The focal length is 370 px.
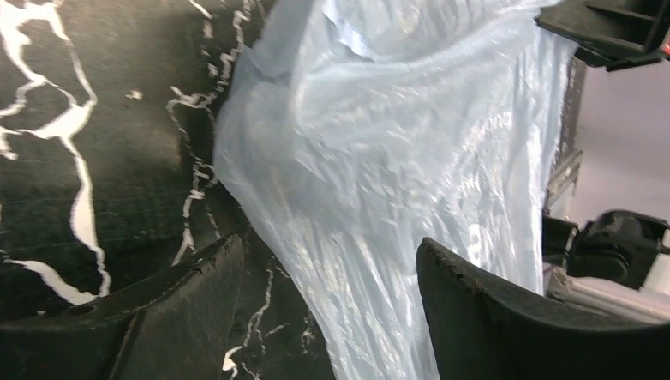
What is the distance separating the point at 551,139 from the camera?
0.287 m

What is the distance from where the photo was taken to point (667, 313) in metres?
0.631

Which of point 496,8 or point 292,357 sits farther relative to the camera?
point 496,8

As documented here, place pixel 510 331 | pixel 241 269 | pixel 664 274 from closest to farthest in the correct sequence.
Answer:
pixel 510 331 → pixel 241 269 → pixel 664 274

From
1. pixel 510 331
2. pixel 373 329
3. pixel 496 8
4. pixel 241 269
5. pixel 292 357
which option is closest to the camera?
pixel 510 331

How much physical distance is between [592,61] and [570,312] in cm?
32.0

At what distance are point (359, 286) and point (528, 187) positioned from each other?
165mm

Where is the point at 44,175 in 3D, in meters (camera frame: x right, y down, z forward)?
(-0.093, -0.005, 0.116)

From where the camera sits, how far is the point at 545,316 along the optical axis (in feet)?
0.223

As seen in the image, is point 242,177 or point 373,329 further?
point 373,329

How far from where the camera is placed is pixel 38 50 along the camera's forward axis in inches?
4.33

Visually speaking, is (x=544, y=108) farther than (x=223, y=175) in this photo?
Yes

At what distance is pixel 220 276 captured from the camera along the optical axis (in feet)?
0.384

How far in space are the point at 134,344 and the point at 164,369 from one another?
0.051ft

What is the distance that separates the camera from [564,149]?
2.028ft

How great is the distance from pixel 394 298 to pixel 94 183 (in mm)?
144

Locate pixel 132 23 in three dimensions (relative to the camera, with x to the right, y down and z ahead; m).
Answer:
(-0.069, -0.057, 0.126)

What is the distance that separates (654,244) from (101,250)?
0.502 metres

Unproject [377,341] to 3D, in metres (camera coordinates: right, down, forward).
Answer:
(0.022, 0.080, 0.193)

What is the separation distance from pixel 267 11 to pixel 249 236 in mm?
103

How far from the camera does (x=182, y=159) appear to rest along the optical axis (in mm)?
148

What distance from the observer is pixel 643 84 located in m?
0.589

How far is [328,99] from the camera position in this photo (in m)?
0.164
